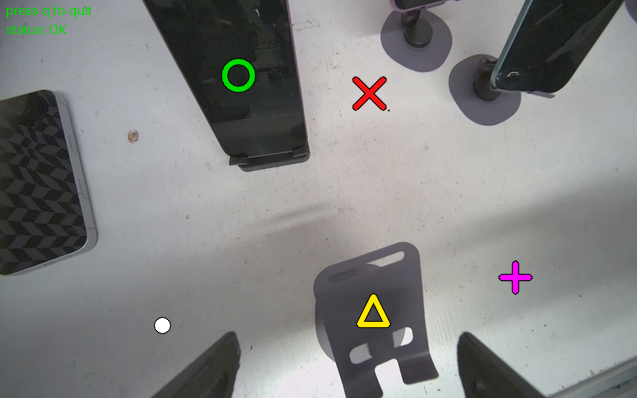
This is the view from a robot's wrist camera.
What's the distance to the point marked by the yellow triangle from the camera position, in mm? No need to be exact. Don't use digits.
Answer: one hundred twenty-nine millimetres
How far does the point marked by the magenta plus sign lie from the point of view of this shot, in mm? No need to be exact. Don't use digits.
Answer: two hundred twenty-seven millimetres
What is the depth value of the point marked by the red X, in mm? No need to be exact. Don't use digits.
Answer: two hundred fifty-two millimetres
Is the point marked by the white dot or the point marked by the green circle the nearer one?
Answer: the point marked by the green circle
